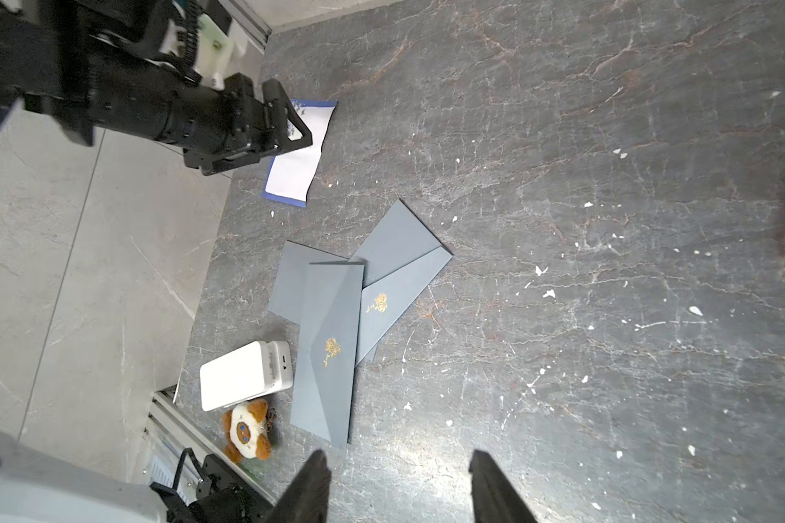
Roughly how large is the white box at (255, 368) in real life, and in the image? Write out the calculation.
Physical size ≈ 14.4 cm
Edge pixels: (201, 385), (291, 358)
Size in pixels = sqrt((291 - 201)^2 + (385 - 358)^2) = 94 px
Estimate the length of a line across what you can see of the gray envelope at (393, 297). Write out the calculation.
Physical size ≈ 5.3 cm
Edge pixels: (376, 282), (406, 309)
Size in pixels = sqrt((406 - 376)^2 + (309 - 282)^2) = 40 px
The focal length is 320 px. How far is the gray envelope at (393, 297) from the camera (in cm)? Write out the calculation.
Distance from the camera = focal length * physical size / size in pixels = 320 * 5.3 / 40 = 42.4 cm
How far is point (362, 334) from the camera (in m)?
0.417
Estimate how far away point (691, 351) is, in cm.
26.4
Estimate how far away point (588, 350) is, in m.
0.299
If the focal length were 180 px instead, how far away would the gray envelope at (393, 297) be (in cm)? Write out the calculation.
Distance from the camera = focal length * physical size / size in pixels = 180 * 5.3 / 40 = 23.9 cm
